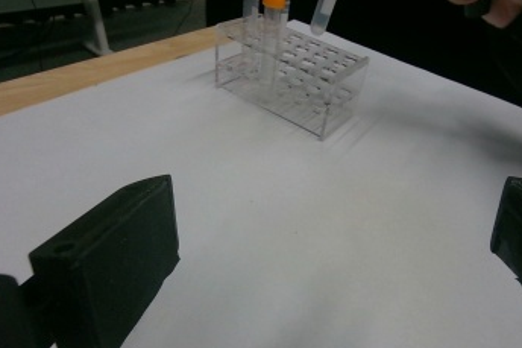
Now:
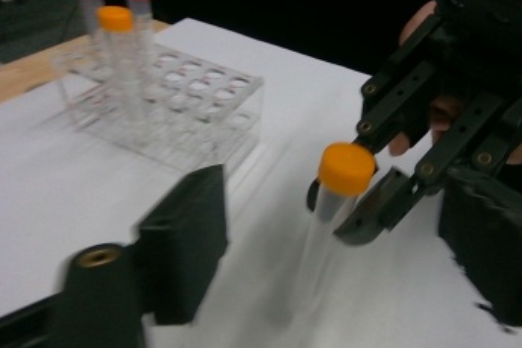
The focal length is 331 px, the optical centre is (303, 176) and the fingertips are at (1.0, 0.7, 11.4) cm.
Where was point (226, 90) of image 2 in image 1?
[340, 63]
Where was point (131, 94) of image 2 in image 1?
[268, 58]
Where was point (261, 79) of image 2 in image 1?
[367, 59]
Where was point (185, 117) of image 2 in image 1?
[311, 76]
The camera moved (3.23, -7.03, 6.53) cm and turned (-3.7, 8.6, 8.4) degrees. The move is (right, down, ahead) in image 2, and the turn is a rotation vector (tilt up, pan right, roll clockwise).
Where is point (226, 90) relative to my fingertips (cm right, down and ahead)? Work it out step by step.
Same point in image 1: (340, 63)
Lens distortion: small
Corrected for the turn = (340, 63) rotated by (3.7, -8.6, -8.4) degrees = (272, 38)
Shift in y = 38 - 90 = -52 px
Pixels from centre = 38 - 176 = -138 px
Depth = (focal length × move down - pixels from centre × move ahead) / shift = (331 × (-7.03) - (-138) × 6.53) / (-52) = (-2326.93 - (-901.14)) / (-52) = -1425.79 / (-52) = 27.4 cm
Right of the camera = (x - centre x) × depth / focal length = (226 - 303) × 27.4 / 331 = -6.4 cm
Down from the camera = (y - centre y) × depth / focal length = (90 - 176) × 27.4 / 331 = -7.1 cm
From the fingertips = (right, down, depth) - fingertips = (-6.4, -7.1, 27.4) - (1.0, 0.7, 11.4) = (-7.4, -7.8, 16.0) cm
Between the fingers? no
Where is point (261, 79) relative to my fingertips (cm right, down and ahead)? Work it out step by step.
Same point in image 1: (367, 59)
Lens distortion: small
Corrected for the turn = (367, 59) rotated by (3.7, -8.6, -8.4) degrees = (298, 32)
Shift in y = 32 - 79 = -47 px
Pixels from centre = 32 - 176 = -144 px
Depth = (focal length × move down - pixels from centre × move ahead) / shift = (331 × (-7.03) - (-144) × 6.53) / (-47) = (-2326.93 - (-940.32)) / (-47) = -1386.61 / (-47) = 29.5 cm
Right of the camera = (x - centre x) × depth / focal length = (261 - 303) × 29.5 / 331 = -3.7 cm
Down from the camera = (y - centre y) × depth / focal length = (79 - 176) × 29.5 / 331 = -8.6 cm
From the fingertips = (right, down, depth) - fingertips = (-3.7, -8.6, 29.5) - (1.0, 0.7, 11.4) = (-4.7, -9.3, 18.1) cm
Between the fingers? no
